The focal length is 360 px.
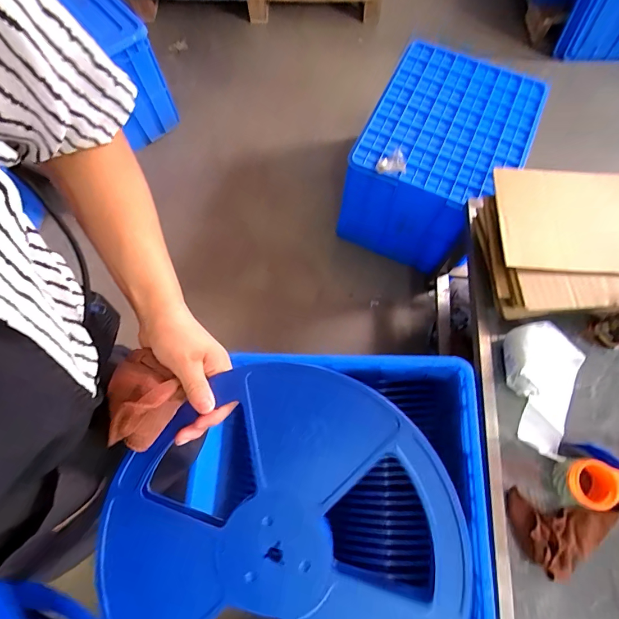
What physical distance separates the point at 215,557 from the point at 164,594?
0.195 ft

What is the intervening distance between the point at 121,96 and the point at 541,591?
0.994 metres

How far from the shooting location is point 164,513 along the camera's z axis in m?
0.332

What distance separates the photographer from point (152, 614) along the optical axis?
1.067ft

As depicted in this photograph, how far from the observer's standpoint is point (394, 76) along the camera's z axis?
1.044 meters

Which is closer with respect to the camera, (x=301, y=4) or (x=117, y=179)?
(x=117, y=179)

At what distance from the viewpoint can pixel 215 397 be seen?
349 mm

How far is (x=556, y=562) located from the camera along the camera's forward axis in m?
0.635

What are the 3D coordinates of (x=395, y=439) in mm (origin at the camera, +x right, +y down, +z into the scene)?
(77, 116, 326)

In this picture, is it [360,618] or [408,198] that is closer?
[360,618]

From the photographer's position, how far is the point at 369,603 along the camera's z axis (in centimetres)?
30.2

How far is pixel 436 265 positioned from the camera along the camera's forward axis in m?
1.310

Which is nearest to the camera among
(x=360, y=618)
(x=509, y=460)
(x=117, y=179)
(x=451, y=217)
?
(x=360, y=618)

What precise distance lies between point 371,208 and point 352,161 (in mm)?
203

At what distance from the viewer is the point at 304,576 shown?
0.312m

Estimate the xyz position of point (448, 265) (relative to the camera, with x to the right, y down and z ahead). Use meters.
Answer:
(0.447, -0.142, 1.172)

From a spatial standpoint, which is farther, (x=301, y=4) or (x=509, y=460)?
(x=301, y=4)

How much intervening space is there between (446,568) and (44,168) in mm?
492

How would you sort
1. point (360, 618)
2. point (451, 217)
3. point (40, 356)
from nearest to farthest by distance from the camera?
1. point (40, 356)
2. point (360, 618)
3. point (451, 217)

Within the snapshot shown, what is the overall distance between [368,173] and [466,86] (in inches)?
16.11

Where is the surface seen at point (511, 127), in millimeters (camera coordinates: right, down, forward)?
(580, -522, 1044)

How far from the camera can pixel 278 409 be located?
34.3cm

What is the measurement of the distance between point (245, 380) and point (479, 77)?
118.2 cm
